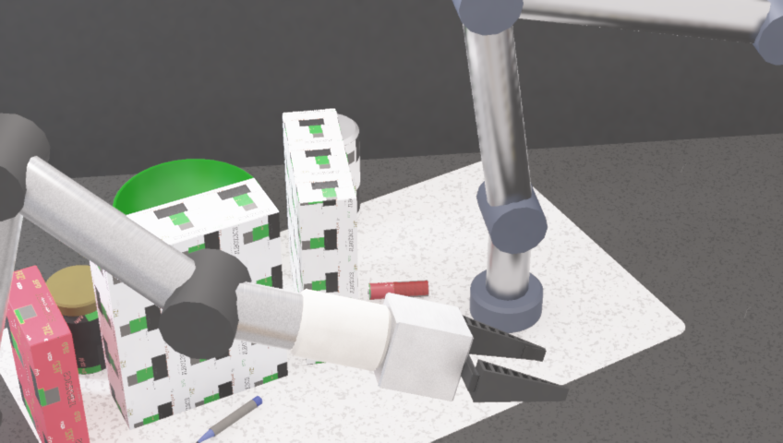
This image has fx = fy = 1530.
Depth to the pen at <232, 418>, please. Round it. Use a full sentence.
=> In this image, the depth of the pen at <232, 418> is roughly 1.5 m.
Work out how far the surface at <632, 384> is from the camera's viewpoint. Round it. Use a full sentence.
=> The photo places the surface at <632, 384> at a depth of 1.6 m.
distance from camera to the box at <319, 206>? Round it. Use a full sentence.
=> From the lens, the box at <319, 206> is about 1.5 m away.
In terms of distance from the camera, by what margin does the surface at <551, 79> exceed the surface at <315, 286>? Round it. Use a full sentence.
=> With the surface at <315, 286> set to zero depth, the surface at <551, 79> sits at 0.6 m.
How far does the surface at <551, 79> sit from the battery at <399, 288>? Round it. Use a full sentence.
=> In the real scene, the battery at <399, 288> and the surface at <551, 79> are separated by 0.6 m, point to point.
